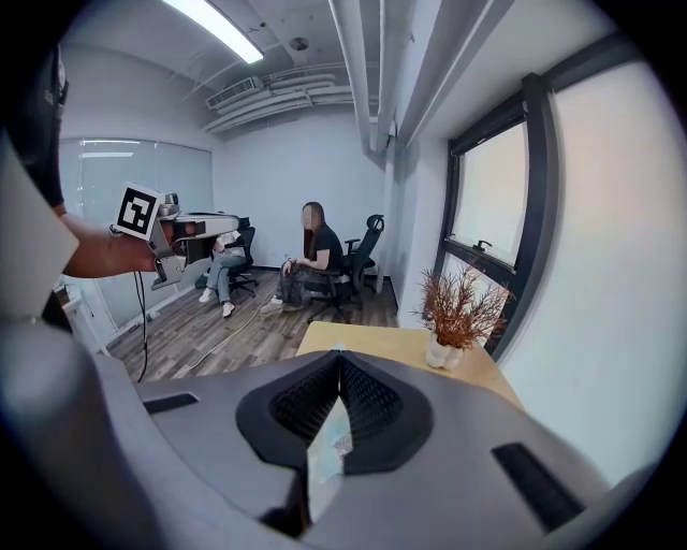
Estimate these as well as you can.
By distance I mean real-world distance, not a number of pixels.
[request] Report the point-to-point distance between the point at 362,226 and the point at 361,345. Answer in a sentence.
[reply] The distance of the point at 362,226 from the point at 361,345 is about 7.3ft.
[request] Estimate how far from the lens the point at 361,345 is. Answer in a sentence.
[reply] The point at 361,345 is at a depth of 1.5ft.
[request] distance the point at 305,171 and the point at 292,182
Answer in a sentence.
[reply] The estimated distance from the point at 292,182 to the point at 305,171 is 0.9ft.
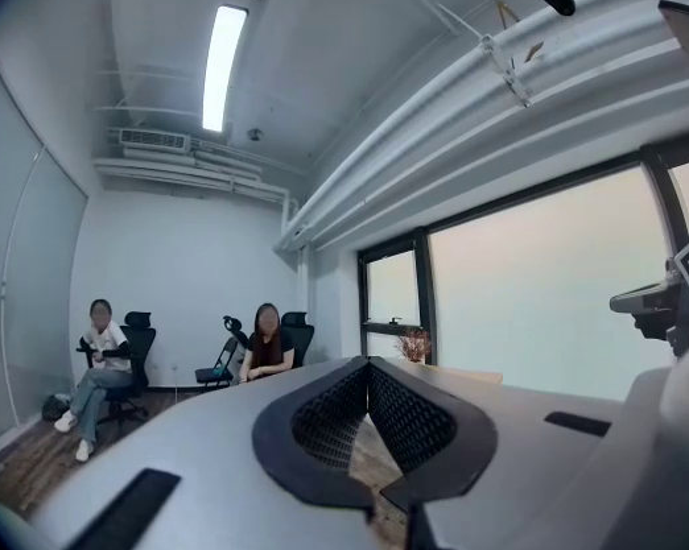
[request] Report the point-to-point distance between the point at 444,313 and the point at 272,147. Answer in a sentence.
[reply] The distance of the point at 444,313 from the point at 272,147 is about 9.7ft.
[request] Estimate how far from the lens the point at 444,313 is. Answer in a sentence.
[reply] The point at 444,313 is at a depth of 4.9ft.
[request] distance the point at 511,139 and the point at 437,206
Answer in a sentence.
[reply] The estimated distance from the point at 437,206 to the point at 511,139 is 2.0ft.
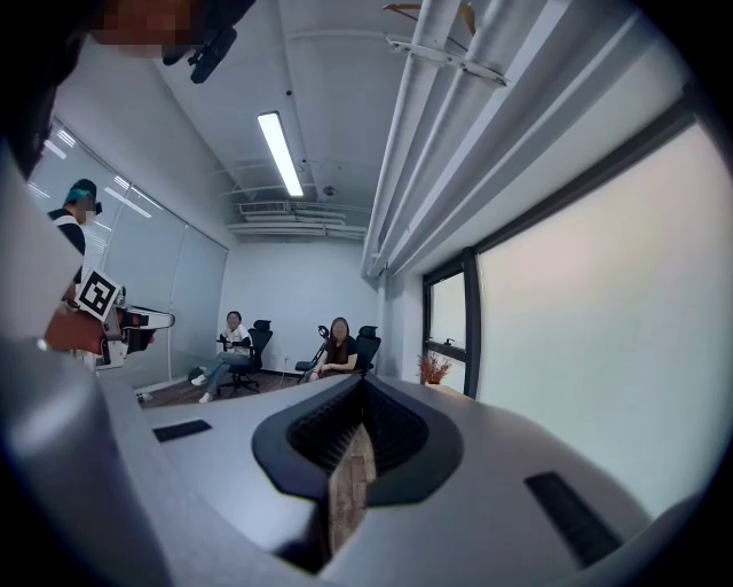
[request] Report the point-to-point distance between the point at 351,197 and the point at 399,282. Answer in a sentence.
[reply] The distance of the point at 351,197 from the point at 399,282 is about 5.8ft.
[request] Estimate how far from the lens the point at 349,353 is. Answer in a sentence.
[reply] The point at 349,353 is at a depth of 6.2ft.
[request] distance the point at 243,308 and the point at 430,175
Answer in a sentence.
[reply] The estimated distance from the point at 430,175 to the point at 243,308 is 11.9ft.
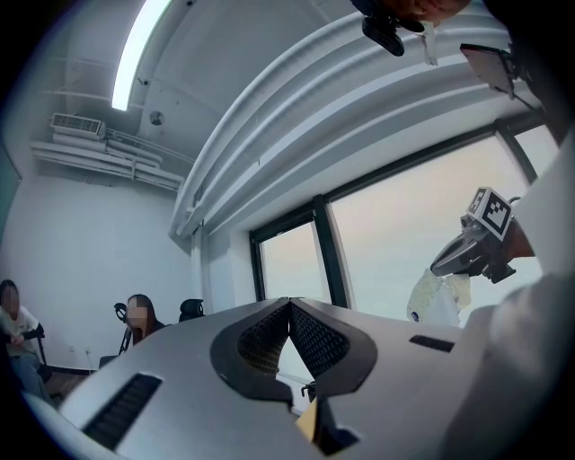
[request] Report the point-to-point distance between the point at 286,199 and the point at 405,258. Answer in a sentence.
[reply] The distance of the point at 286,199 from the point at 405,258 is about 3.1ft.
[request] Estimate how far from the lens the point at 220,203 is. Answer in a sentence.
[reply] The point at 220,203 is at a depth of 4.6ft.
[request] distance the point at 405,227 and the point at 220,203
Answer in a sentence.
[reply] The estimated distance from the point at 220,203 to the point at 405,227 is 5.5ft.
